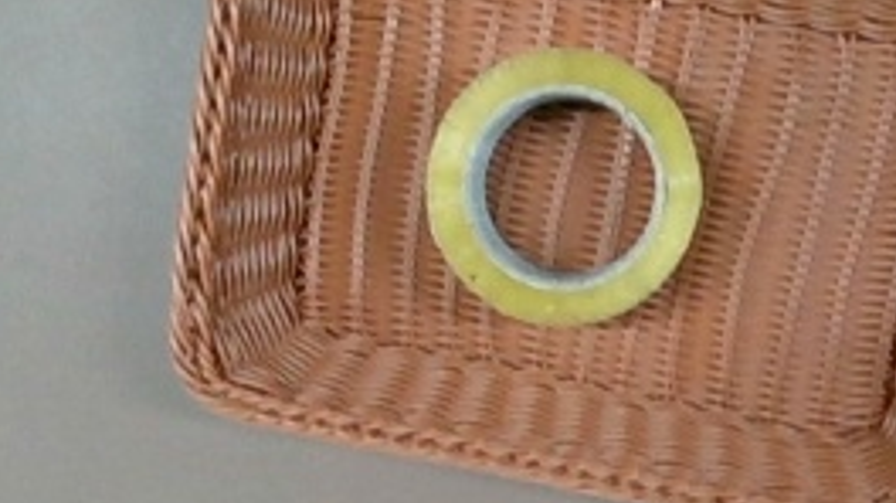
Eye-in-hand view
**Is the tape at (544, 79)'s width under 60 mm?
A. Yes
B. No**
B

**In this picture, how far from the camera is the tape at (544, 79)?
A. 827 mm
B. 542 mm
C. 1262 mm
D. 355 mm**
B

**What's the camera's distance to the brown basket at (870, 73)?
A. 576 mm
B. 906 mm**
A

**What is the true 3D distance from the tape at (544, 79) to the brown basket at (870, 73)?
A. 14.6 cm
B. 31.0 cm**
A

